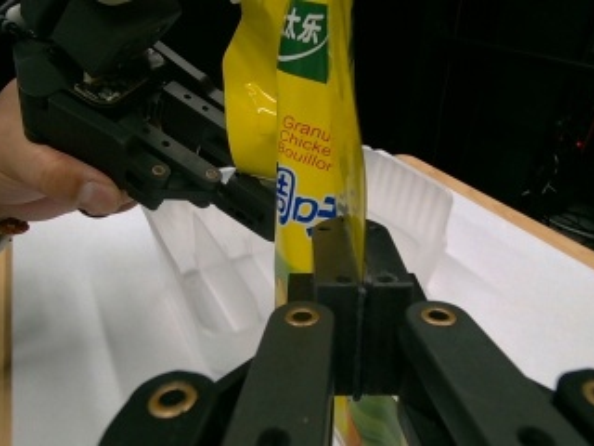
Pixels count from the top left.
the spot at <516, 292> depth (from camera): 14.8 inches
line length the spot at <4, 355> to the spot at <359, 223>: 12.4 inches
the spot at <561, 363> z-depth: 12.1 inches
